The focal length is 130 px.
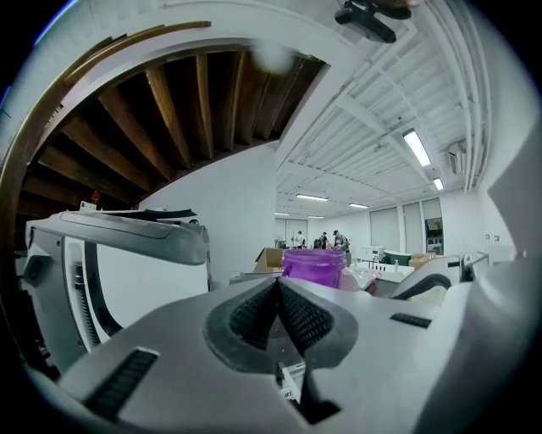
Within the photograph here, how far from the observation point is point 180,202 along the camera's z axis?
130.0 centimetres

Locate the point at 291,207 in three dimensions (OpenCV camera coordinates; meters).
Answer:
(0.663, -0.304, 4.853)

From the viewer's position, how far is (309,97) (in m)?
0.981

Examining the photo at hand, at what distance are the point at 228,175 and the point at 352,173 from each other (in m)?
2.906

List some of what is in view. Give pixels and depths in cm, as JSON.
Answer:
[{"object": "tub", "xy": [313, 264], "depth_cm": 24.9}]

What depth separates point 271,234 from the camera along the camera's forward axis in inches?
72.01

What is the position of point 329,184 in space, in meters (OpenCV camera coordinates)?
(1.604, -0.894, 3.483)

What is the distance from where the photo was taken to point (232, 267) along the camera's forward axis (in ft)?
5.039

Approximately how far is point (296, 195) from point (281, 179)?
0.784 m

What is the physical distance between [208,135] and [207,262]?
1.212m

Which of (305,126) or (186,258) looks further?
(305,126)

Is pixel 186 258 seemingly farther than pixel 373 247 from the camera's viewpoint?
No

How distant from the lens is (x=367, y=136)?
5.291ft

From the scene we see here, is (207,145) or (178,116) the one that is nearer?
(178,116)

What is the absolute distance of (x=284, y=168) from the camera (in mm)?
2687

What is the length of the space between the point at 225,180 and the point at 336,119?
1733 mm

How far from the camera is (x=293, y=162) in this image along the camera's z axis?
8.503ft

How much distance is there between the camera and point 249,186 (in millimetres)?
1676
